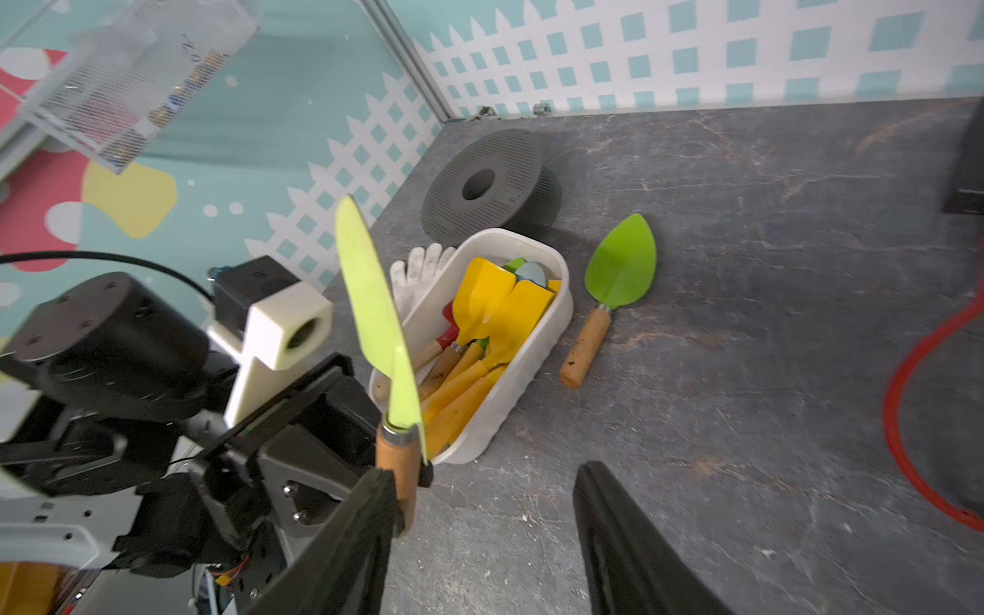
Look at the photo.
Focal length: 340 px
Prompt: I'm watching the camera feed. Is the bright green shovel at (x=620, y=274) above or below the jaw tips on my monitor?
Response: Above

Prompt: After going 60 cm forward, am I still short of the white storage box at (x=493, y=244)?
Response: No

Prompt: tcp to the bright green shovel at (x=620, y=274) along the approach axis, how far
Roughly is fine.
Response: 29 cm

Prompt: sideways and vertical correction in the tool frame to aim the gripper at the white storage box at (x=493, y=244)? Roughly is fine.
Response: 1 cm right, 5 cm down

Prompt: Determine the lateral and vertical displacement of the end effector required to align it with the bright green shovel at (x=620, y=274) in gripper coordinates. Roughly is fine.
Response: 15 cm right, 6 cm down

